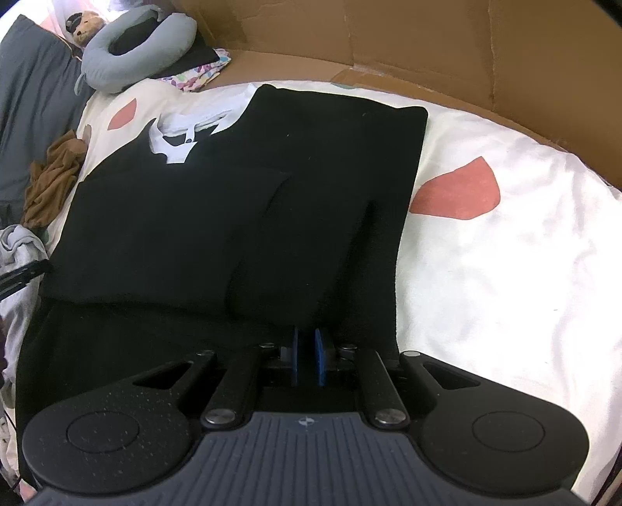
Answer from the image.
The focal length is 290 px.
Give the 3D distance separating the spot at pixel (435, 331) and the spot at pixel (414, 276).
About 40 mm.
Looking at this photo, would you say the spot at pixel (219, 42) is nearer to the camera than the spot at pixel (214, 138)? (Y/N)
N
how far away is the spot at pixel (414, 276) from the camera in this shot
The depth is 186 mm.
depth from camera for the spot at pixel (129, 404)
Roughly 54 mm.
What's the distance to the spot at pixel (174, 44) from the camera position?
Roughly 398 mm from the viewpoint.
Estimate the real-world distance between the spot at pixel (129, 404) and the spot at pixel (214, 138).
Close to 302 mm.
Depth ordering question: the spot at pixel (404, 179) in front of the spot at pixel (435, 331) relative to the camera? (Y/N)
N
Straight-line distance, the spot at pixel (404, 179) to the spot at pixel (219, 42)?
Just about 635 mm.
